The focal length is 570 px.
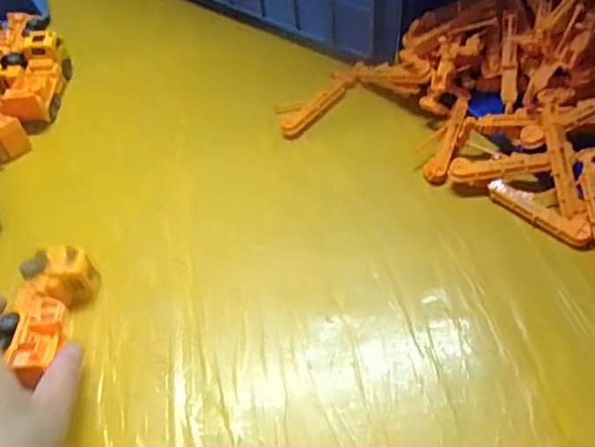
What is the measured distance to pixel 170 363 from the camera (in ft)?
1.307

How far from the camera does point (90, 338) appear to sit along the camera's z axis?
41.5 cm

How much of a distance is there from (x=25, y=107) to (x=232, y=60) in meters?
0.215

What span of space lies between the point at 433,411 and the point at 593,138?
0.275 meters

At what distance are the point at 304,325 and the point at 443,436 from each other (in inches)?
4.64

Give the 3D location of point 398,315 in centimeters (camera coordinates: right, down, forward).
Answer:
(7.2, 6.6, 40.9)

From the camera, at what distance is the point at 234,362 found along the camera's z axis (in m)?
0.396

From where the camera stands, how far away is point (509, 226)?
0.453 metres

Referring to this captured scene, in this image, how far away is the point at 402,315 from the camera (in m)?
0.409

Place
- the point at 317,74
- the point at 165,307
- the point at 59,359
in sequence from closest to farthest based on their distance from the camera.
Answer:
the point at 59,359
the point at 165,307
the point at 317,74

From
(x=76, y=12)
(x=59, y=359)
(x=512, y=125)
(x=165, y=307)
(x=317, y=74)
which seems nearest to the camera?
(x=59, y=359)

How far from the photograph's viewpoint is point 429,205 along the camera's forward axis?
0.473 meters

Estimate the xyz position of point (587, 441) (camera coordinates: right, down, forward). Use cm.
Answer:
(17.8, 13.4, 35.0)

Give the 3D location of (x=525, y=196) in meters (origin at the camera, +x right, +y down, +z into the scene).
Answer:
(0.181, -0.021, 0.453)

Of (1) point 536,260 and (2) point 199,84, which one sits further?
(2) point 199,84

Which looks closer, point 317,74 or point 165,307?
point 165,307

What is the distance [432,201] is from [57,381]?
1.018 ft

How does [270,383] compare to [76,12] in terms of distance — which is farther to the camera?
[76,12]

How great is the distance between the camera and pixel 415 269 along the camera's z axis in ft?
1.429

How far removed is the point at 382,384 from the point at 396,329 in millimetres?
42

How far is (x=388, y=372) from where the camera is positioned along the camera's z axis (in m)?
0.383

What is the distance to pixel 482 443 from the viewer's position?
352 mm

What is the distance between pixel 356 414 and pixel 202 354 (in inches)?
4.53
